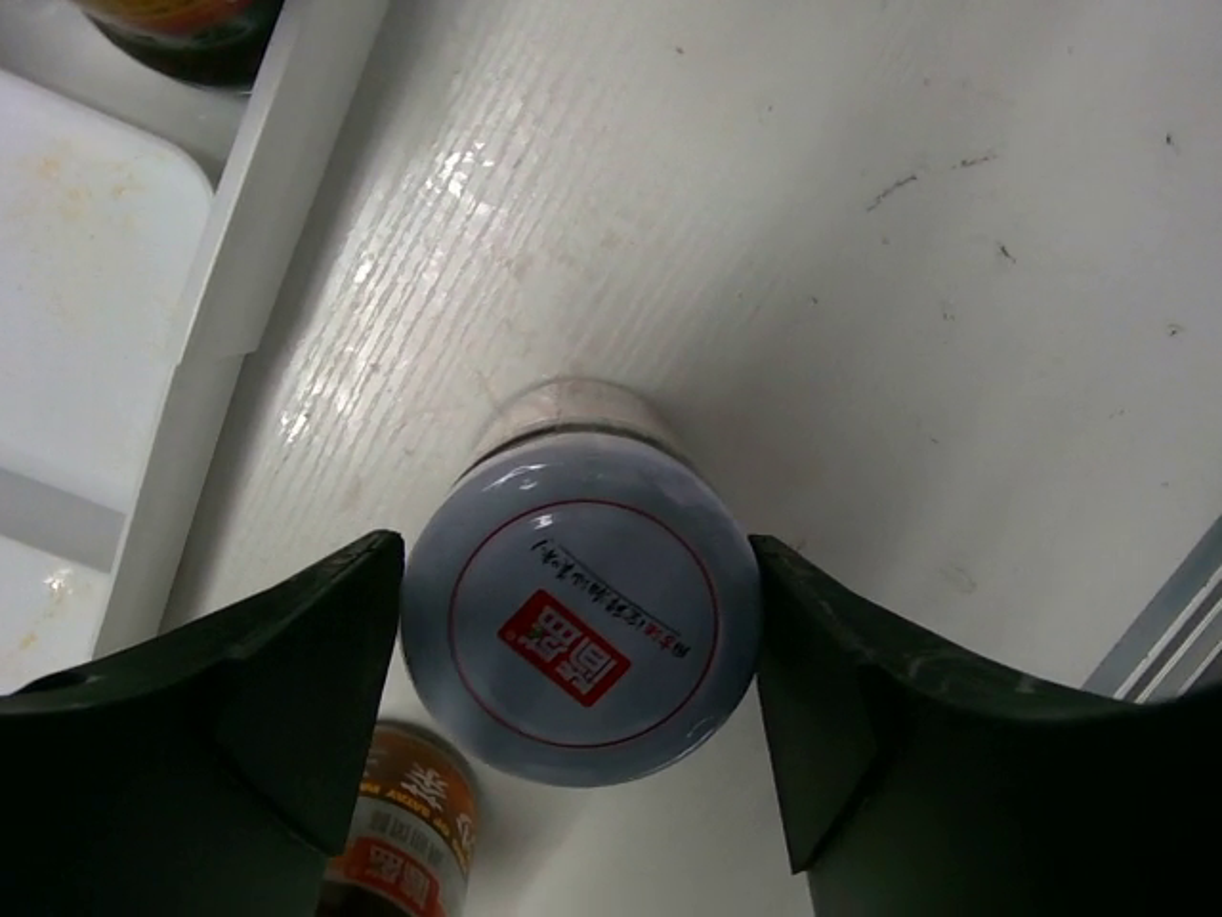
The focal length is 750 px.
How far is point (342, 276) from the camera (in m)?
0.201
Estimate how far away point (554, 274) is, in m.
0.203
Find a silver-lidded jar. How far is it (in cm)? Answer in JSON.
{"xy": [579, 631], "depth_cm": 12.2}
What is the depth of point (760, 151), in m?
0.197
